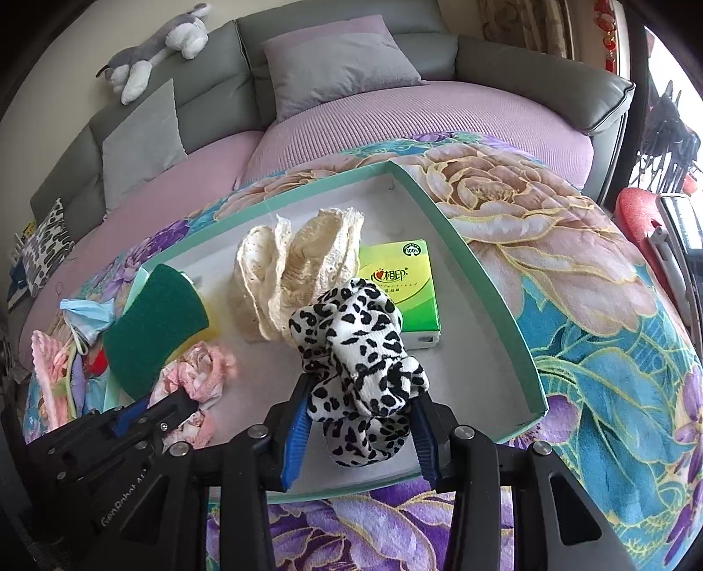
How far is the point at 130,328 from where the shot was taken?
15.0 cm

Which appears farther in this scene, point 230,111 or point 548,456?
point 230,111

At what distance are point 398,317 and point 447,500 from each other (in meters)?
0.094

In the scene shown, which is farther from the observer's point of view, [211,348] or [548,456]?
[211,348]

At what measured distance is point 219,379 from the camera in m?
0.146

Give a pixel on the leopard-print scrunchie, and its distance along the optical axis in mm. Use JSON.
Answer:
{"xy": [356, 347], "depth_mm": 95}

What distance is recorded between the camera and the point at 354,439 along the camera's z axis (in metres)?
0.097

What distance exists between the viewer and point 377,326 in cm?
10.3

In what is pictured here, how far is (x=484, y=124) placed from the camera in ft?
1.138

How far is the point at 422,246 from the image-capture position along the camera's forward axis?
0.517 ft

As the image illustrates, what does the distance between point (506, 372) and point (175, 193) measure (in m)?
0.625

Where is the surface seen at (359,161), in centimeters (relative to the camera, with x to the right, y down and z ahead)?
(0.4, -18.2, 29.4)

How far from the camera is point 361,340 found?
97mm

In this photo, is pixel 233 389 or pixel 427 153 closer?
pixel 233 389

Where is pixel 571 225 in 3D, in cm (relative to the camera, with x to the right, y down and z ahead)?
(16.9, -6.7, 15.4)

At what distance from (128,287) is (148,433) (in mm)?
296

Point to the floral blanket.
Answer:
(593,334)

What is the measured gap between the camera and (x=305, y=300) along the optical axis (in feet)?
0.436

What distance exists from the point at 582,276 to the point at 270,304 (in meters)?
0.189
